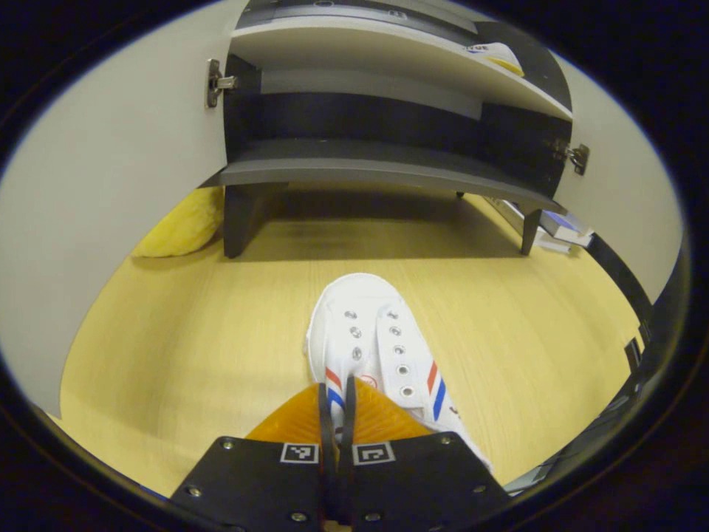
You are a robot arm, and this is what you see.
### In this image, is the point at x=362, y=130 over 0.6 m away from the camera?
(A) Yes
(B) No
B

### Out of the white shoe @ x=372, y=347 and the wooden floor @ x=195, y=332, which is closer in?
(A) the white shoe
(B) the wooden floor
A

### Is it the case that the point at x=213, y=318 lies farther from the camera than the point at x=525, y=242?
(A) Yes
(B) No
B

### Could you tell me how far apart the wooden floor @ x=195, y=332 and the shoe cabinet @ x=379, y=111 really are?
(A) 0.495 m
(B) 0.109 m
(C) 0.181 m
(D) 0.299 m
A

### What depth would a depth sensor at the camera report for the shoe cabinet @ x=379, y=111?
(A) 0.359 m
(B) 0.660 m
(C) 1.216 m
A

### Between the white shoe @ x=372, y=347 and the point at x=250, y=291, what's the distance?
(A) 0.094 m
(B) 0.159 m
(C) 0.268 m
B

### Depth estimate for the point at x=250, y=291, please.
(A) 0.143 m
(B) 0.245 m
B

